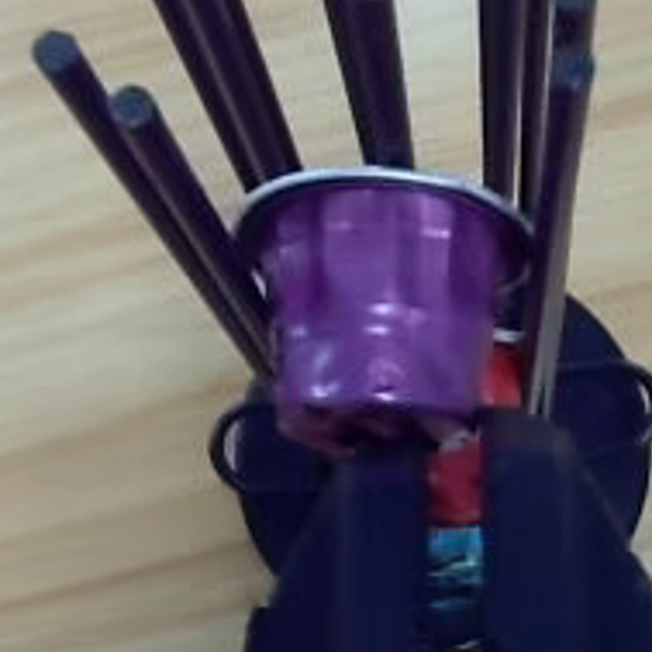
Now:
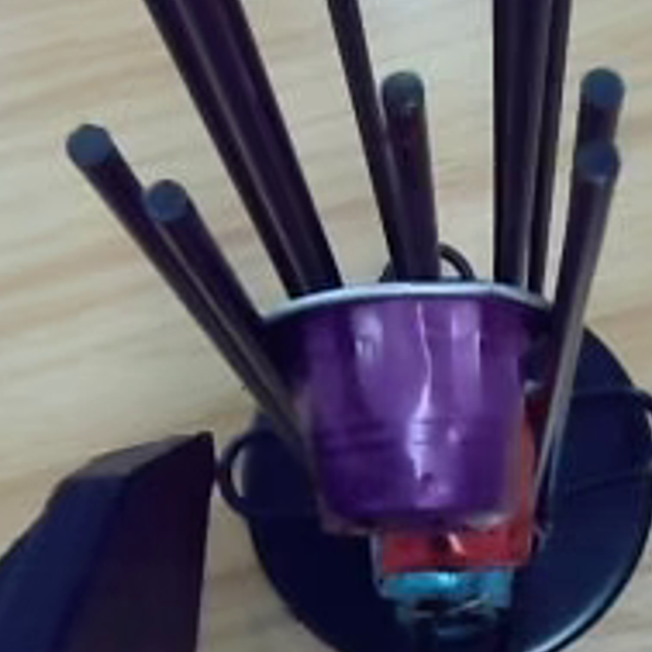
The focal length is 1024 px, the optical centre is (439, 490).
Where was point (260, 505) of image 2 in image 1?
[252, 478]
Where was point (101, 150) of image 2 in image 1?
[67, 56]
